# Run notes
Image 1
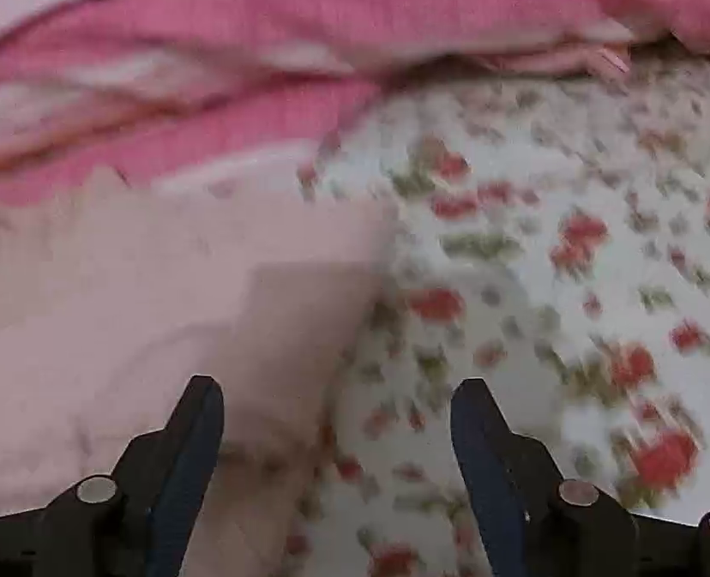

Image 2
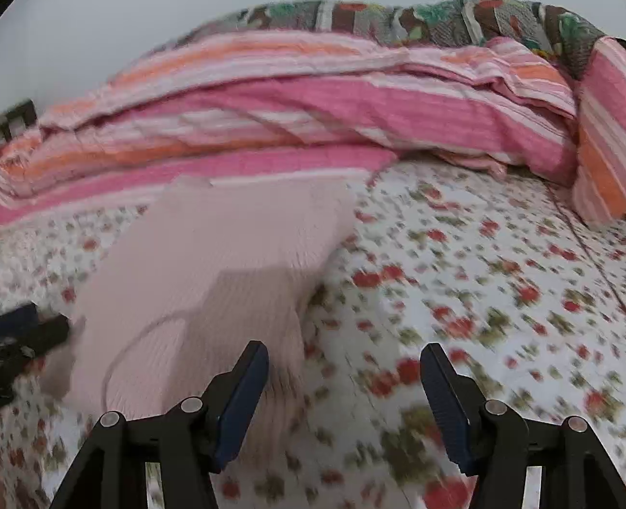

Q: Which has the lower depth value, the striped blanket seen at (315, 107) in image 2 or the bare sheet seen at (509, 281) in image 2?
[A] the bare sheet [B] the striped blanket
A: [A]
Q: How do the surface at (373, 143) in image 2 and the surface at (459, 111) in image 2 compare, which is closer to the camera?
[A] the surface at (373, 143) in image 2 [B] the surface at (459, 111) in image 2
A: [B]
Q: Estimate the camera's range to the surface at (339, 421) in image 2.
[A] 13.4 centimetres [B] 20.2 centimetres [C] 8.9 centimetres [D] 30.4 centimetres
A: [A]
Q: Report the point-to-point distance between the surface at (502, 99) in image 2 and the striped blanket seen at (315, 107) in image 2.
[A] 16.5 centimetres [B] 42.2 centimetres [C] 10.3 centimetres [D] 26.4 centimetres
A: [D]
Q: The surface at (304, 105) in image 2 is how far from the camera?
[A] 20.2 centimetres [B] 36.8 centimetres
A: [B]
